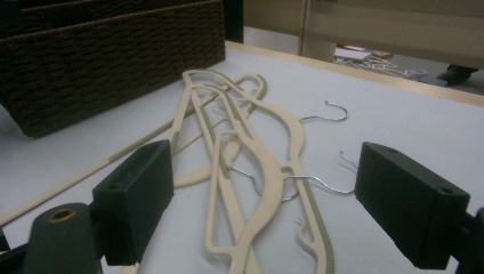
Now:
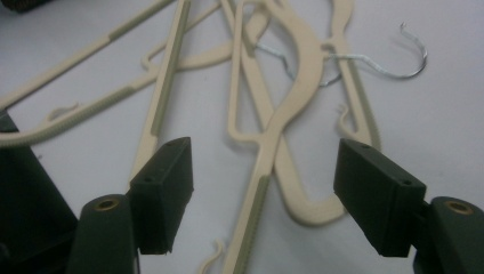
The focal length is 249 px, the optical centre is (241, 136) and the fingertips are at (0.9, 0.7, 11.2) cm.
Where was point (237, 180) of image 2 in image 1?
out of view
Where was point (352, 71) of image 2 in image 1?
[306, 188]
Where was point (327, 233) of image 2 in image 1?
out of view
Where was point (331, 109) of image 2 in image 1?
[292, 221]
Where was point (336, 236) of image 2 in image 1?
out of view
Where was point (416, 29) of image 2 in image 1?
[351, 154]
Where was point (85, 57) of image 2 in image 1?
[85, 177]
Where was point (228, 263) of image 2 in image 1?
out of view
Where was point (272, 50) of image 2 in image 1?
[243, 171]
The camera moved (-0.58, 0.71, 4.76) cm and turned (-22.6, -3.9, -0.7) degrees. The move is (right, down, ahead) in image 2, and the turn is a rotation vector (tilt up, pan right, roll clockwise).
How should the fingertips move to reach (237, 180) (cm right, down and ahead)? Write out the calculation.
In image 1: out of view, so can't triangulate
Depth by eye ≈ 16.0 cm
Right of the camera = (x - centre x) × depth / focal length = (237 - 241) × 16.0 / 249 = -0.3 cm
Down from the camera = (y - centre y) × depth / focal length = (180 - 136) × 16.0 / 249 = 2.8 cm
Offset = (right, down, depth) - fingertips = (-0.3, 2.8, 16.0) - (0.9, 0.7, 11.2) = (-1.2, 2.1, 4.8) cm
Between the fingers? no
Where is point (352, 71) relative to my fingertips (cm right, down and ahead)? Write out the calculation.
In image 1: (306, 188)
Lens distortion: small
Without the rotation = (306, 188) rotated by (22.6, 3.9, 0.7) degrees = (324, 89)
Shift in x = 324 - 352 = -28 px
Pixels from centre = 324 - 241 = 83 px
Depth = (focal length × move right - pixels from centre × move ahead) / shift = (249 × (-0.58) - 83 × 4.76) / (-28) = (-144.42 - 395.08) / (-28) = -539.5 / (-28) = 19.3 cm
Right of the camera = (x - centre x) × depth / focal length = (352 - 241) × 19.3 / 249 = 8.6 cm
Down from the camera = (y - centre y) × depth / focal length = (71 - 136) × 19.3 / 249 = -5.0 cm
Offset = (right, down, depth) - fingertips = (8.6, -5.0, 19.3) - (0.9, 0.7, 11.2) = (7.7, -5.7, 8.1) cm
Between the fingers? no
